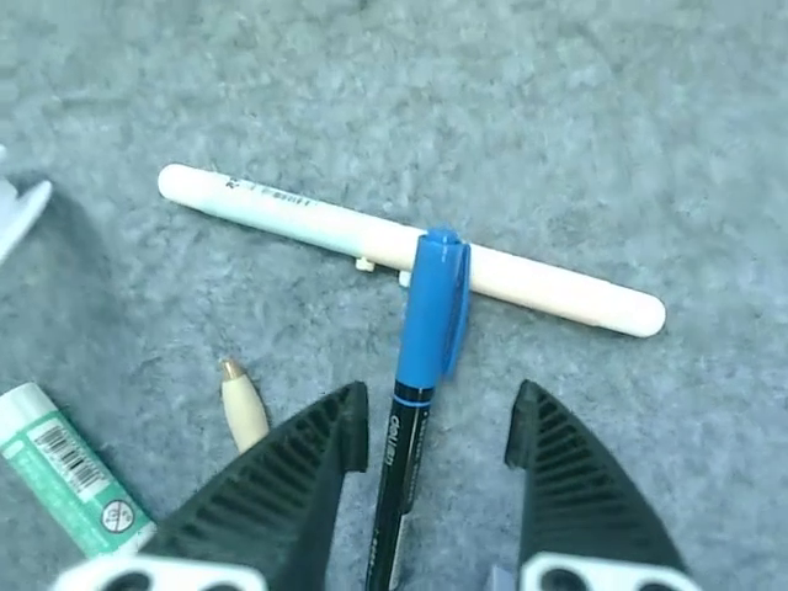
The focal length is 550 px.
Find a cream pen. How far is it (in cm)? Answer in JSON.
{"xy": [243, 408], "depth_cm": 16.5}
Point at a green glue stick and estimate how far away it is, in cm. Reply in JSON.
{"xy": [62, 473], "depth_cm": 17.0}
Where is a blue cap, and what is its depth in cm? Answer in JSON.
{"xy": [434, 309], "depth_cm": 13.8}
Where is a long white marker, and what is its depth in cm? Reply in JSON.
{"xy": [297, 222], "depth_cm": 15.3}
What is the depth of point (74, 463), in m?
0.173
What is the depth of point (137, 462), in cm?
18.4
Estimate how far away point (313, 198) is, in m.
0.160
